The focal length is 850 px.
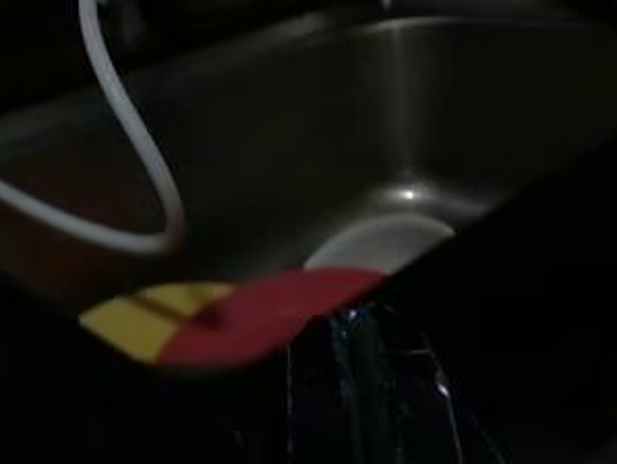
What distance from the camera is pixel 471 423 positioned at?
84 mm

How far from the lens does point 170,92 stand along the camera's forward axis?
0.634 metres

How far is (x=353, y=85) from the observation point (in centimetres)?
74.1

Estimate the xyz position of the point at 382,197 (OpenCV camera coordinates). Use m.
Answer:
(0.068, -0.032, 0.782)

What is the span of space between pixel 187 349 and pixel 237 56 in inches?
9.48

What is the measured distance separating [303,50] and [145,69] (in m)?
0.139

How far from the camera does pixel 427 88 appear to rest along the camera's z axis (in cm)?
74.5

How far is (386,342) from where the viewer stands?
95 millimetres

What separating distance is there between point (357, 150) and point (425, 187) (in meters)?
0.073

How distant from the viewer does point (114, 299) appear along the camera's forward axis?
0.627 meters

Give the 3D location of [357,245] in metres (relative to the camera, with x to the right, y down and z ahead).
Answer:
(0.036, 0.010, 0.631)

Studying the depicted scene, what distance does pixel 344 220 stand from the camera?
0.765m

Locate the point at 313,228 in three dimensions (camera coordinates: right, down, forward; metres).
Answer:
(0.004, -0.003, 0.749)

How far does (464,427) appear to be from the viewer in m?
0.083

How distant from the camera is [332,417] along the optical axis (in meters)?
0.084

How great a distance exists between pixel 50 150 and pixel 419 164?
342 mm

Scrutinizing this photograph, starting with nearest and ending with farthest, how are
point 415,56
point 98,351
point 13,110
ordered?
point 98,351 → point 13,110 → point 415,56

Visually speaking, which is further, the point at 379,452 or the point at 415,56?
the point at 415,56

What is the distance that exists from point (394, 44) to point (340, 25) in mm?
50

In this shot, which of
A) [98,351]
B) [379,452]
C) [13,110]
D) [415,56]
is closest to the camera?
[379,452]

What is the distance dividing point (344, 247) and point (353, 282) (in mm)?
34

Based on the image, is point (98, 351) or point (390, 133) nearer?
point (98, 351)

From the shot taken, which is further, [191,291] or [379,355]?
[191,291]
